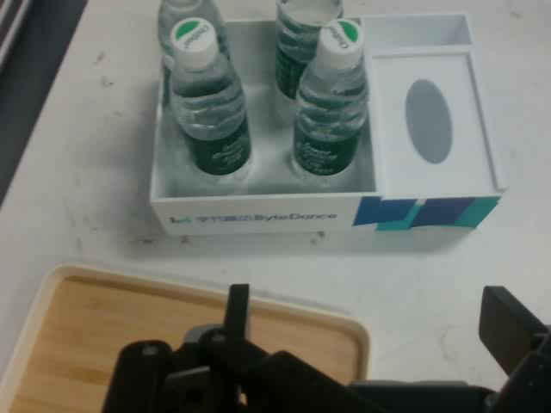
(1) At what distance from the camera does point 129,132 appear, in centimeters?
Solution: 56.0 cm
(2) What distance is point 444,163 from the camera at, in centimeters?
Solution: 45.4 cm
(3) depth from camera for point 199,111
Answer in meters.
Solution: 0.407 m
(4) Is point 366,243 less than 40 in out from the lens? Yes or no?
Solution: yes
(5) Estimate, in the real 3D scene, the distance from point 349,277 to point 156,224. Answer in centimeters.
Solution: 19.6 cm
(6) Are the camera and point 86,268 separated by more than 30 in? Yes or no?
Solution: no
